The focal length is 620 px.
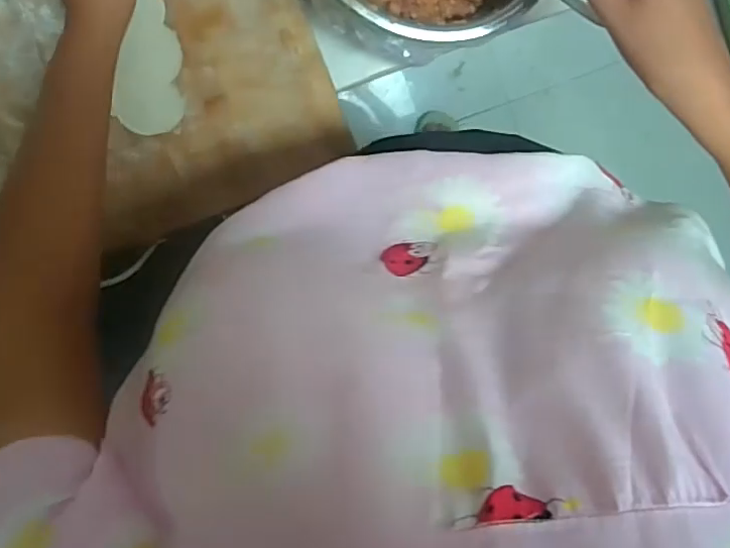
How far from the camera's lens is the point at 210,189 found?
496 mm

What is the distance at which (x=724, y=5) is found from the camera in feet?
3.672

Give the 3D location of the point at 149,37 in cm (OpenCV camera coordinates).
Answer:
(-17.4, -19.1, 45.5)

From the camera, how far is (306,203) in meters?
0.329

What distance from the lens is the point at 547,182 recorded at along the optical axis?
344 millimetres

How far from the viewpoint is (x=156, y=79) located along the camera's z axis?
45.9 centimetres

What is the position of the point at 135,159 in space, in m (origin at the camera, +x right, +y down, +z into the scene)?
(-0.188, -0.092, 0.477)

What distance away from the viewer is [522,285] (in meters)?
0.285

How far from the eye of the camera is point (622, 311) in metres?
0.249

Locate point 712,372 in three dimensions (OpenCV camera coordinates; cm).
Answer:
(14.7, 4.4, 23.0)

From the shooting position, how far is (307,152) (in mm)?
502

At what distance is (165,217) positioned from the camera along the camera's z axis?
0.496 m
